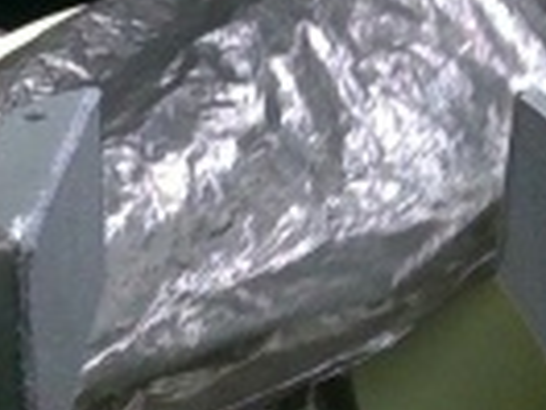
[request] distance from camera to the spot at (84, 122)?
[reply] 3.7 inches
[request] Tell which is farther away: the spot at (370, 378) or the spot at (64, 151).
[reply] the spot at (370, 378)
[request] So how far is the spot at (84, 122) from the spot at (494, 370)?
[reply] 10.4 inches
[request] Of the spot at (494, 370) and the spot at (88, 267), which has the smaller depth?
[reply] the spot at (88, 267)
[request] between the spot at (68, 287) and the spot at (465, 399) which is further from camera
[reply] the spot at (465, 399)
